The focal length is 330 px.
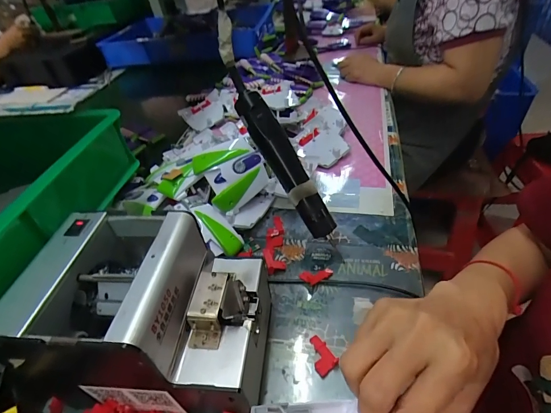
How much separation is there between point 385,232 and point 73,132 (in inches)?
16.66

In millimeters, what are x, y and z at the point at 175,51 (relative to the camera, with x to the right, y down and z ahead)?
(-294, -458, 968)

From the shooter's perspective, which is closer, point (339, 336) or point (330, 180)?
point (339, 336)

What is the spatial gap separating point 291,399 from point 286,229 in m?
0.22

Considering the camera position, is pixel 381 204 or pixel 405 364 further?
pixel 381 204

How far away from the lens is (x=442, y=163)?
815 millimetres

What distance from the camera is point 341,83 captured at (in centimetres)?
78.0

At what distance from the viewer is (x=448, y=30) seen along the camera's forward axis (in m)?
0.59

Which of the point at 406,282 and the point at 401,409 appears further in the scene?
the point at 406,282

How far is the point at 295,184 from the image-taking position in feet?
1.31

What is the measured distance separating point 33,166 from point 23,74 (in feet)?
2.48

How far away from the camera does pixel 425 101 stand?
69.6cm

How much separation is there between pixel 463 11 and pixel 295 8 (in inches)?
27.66

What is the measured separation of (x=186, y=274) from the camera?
309 millimetres

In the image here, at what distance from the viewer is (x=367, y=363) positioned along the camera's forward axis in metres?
0.18

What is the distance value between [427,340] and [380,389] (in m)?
0.04

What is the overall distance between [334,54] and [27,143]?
0.80 meters

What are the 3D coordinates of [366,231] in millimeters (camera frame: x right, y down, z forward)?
(126, 35, 448)

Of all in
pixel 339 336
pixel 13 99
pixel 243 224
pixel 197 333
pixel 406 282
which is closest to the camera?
pixel 197 333

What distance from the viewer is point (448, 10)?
0.59 meters

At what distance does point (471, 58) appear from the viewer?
0.59 meters

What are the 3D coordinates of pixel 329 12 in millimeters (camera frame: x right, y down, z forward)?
(172, -613, 1022)

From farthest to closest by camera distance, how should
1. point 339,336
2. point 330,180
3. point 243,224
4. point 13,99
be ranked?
point 13,99
point 330,180
point 243,224
point 339,336
